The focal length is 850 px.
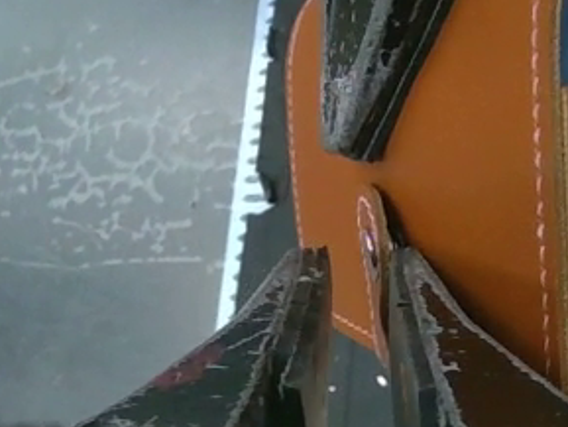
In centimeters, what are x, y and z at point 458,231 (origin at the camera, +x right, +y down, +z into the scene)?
(2.5, 0.2, 12.0)

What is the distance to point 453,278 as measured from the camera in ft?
0.409

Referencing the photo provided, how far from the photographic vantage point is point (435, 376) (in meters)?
0.090

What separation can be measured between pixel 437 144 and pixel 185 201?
1.288 feet

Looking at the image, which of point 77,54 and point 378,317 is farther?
point 77,54

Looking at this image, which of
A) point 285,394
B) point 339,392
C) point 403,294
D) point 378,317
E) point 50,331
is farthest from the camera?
point 50,331

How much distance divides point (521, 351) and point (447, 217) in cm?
2.3

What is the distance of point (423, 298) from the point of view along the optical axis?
115mm

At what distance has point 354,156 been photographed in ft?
0.470

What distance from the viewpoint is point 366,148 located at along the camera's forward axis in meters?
0.139

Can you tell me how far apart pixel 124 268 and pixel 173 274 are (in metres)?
0.040

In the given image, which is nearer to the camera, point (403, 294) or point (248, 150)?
point (403, 294)

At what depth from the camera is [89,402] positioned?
517 millimetres

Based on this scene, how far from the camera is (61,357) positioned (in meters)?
0.539

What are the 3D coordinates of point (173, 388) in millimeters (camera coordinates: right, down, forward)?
(-11, 18, 90)

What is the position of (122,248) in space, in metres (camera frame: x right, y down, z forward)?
(-0.095, 0.020, 0.529)

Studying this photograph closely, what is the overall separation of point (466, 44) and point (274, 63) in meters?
0.381

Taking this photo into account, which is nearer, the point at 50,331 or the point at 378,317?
the point at 378,317

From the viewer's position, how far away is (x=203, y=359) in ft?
0.322

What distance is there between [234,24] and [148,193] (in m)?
0.115

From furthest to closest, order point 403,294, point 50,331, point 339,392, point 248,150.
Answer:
1. point 50,331
2. point 248,150
3. point 339,392
4. point 403,294

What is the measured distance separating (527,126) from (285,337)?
0.038 m

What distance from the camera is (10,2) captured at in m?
0.667
